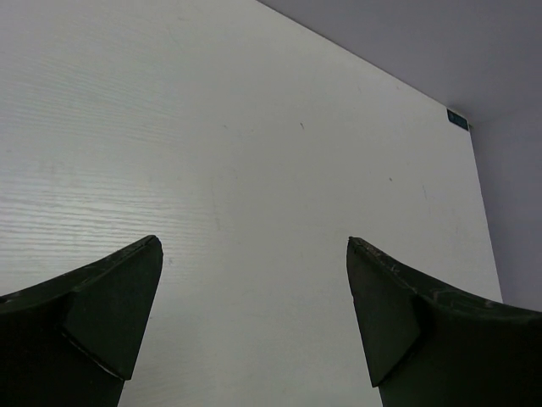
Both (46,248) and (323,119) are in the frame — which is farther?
(323,119)

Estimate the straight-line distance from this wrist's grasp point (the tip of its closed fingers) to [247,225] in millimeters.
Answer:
222

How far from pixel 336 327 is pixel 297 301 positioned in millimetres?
74

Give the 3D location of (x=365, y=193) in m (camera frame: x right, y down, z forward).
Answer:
(0.155, -0.020, 0.512)

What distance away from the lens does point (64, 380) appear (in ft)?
0.258

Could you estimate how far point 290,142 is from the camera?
435mm

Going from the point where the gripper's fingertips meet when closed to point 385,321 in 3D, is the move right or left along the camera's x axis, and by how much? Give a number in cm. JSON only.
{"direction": "right", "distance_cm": 4.2}

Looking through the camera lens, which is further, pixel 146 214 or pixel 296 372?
pixel 296 372

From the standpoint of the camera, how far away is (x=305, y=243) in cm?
41.7

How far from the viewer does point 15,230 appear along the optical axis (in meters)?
0.245

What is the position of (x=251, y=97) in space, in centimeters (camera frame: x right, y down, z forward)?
(-1.6, -13.4, 41.1)

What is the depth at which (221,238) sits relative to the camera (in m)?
0.348

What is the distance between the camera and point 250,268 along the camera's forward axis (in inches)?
14.24

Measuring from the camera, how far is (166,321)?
0.298 m

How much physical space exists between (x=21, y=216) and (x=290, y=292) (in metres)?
0.273

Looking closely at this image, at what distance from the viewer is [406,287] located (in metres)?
0.088

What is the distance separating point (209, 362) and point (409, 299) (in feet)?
0.907

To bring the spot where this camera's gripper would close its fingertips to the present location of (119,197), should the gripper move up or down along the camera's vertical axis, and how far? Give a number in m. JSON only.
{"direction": "up", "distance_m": 0.024}

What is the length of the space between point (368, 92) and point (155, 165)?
41.4 centimetres

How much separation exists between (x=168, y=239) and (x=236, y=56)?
0.243m

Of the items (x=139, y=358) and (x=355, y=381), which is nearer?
(x=139, y=358)

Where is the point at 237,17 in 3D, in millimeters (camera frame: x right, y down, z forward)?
(-35, -241, 421)

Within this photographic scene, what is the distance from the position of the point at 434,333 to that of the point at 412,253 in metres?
0.533

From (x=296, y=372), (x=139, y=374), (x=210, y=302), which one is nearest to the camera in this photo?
(x=139, y=374)

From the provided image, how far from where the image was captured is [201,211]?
1.117ft

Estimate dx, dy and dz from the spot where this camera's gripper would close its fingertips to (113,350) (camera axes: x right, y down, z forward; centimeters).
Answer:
(-4.2, 2.8, -4.6)

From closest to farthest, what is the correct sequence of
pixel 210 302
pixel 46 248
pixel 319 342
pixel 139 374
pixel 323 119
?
pixel 46 248, pixel 139 374, pixel 210 302, pixel 319 342, pixel 323 119
